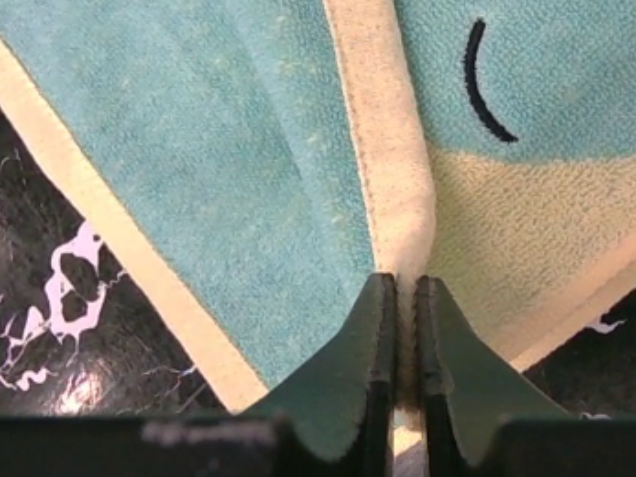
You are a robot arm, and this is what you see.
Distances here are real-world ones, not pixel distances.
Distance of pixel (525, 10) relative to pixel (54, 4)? 13.9 cm
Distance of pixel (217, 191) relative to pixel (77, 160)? 4.8 cm
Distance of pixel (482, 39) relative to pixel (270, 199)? 7.1 cm
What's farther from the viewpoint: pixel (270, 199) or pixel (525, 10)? pixel (270, 199)
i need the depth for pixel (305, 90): 18.3 cm
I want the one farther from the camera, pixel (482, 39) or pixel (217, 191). pixel (217, 191)
